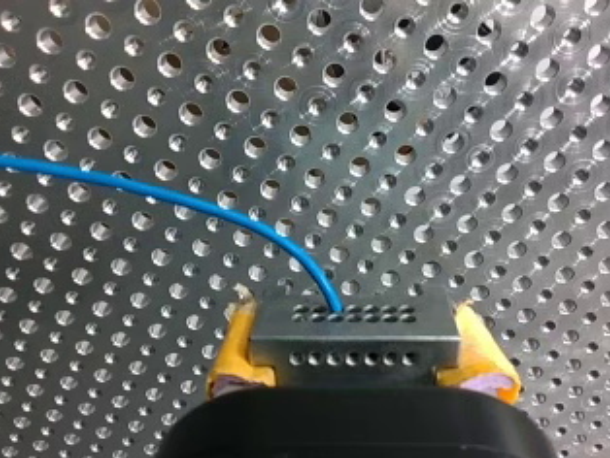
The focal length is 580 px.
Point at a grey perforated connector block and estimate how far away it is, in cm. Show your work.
Pixel: (377, 344)
Endpoints: (250, 345), (458, 335)
Span in pixels = √((458 − 250)² + (345 − 335)²) = 208 px
Real span ≈ 4.0 cm
Distance = focal length × real span ÷ span in pixels = 580 × 4.0 ÷ 208 = 11.2 cm
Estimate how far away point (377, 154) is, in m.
0.246
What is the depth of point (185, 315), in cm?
29.0
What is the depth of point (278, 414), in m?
0.081
